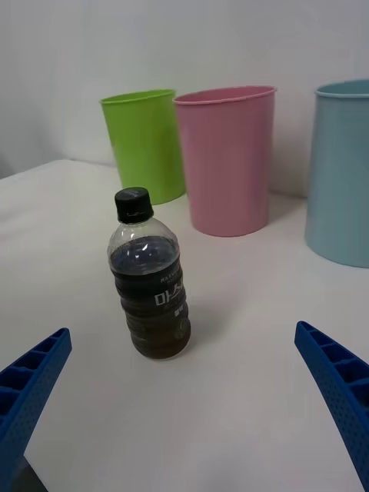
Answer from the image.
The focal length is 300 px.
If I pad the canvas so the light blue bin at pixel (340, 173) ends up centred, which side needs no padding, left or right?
Left
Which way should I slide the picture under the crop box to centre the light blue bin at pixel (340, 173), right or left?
Left
